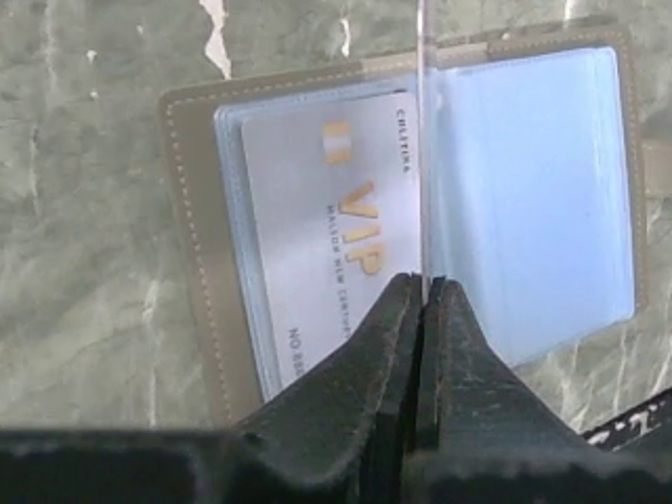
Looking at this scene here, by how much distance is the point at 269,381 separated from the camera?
0.236 m

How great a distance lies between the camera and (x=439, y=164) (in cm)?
24.3

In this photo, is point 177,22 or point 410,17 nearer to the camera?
point 177,22

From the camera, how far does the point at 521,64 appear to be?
244mm

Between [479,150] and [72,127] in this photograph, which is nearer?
[72,127]

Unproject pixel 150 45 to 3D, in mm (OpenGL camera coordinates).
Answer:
(-46, 52, -211)

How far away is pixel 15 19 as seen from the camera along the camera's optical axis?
198 millimetres

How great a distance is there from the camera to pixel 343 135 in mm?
226

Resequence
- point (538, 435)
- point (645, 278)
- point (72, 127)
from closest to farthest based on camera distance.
point (538, 435) → point (72, 127) → point (645, 278)

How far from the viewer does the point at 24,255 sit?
8.18 inches

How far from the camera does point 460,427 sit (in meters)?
0.084

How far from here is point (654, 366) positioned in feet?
1.014

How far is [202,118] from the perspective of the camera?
219 millimetres

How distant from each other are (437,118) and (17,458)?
0.211 metres

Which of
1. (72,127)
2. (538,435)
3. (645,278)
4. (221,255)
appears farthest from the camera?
(645,278)

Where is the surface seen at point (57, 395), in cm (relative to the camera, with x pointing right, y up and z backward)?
(-6.7, -3.5, -21.6)

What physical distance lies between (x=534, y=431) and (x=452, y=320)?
0.042 m

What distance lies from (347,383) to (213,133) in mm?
133

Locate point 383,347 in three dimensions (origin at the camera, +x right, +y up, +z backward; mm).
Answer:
(6, -13, -110)

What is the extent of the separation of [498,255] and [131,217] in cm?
10.9

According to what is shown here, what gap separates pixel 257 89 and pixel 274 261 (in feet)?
0.151

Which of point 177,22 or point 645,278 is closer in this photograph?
point 177,22
